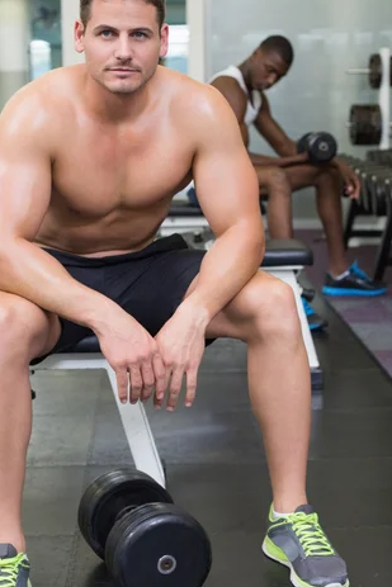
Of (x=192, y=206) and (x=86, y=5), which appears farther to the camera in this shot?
(x=192, y=206)

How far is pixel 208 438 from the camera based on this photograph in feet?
7.88

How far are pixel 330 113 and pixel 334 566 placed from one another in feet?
15.4

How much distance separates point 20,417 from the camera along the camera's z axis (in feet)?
5.07

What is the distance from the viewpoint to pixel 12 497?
154cm

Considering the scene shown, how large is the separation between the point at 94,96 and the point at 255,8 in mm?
4431

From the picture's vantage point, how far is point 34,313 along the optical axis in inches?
61.4

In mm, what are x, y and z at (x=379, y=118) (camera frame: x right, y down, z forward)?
(962, -915, 5277)

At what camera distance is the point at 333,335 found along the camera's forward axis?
11.4 feet

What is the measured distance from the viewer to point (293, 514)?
5.46 feet

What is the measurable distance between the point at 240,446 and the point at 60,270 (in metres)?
0.90

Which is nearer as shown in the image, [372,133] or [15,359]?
[15,359]

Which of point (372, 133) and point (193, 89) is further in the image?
point (372, 133)

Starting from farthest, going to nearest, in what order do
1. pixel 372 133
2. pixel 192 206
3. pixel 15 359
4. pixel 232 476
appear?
1. pixel 372 133
2. pixel 192 206
3. pixel 232 476
4. pixel 15 359

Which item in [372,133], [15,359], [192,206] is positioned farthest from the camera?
[372,133]

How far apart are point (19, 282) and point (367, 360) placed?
178 centimetres

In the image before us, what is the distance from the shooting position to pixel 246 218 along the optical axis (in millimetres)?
1696

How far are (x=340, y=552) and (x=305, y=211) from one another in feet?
14.9

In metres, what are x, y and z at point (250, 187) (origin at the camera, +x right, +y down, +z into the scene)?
(0.09, -0.18, 1.71)

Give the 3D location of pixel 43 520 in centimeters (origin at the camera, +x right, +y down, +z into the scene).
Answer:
(-29, 43, 189)

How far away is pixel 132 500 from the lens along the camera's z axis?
165 centimetres

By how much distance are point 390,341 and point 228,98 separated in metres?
1.16

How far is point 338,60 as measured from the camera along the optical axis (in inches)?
233
